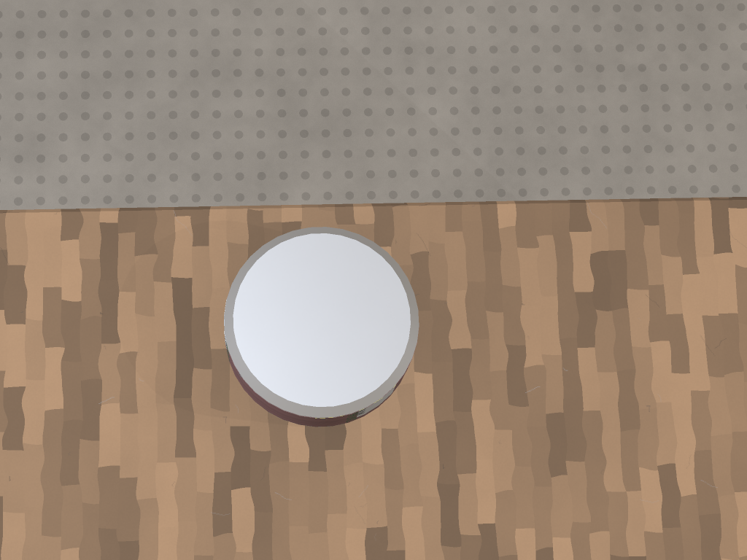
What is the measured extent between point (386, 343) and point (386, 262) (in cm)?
3.6

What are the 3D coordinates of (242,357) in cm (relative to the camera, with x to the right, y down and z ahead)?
(-5.6, 3.3, 75.7)

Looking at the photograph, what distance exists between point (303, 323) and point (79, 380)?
4.20 inches

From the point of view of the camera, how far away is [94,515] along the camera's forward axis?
77.3 centimetres

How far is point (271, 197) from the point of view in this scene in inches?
65.50

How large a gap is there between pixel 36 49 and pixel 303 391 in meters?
1.008

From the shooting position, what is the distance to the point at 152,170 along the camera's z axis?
1.663 metres

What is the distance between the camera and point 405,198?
5.485ft

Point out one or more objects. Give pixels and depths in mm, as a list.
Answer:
- can (320, 326): 763 mm

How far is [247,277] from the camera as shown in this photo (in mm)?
766

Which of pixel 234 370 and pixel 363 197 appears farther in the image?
pixel 363 197

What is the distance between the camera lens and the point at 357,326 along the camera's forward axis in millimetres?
764

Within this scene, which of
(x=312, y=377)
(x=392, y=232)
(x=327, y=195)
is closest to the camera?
(x=312, y=377)

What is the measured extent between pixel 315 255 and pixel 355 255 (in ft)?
0.058

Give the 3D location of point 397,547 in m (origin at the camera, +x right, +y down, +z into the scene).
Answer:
(0.011, 0.118, 0.778)

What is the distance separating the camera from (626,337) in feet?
2.645

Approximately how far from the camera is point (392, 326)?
765mm

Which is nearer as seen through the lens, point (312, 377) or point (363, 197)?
point (312, 377)
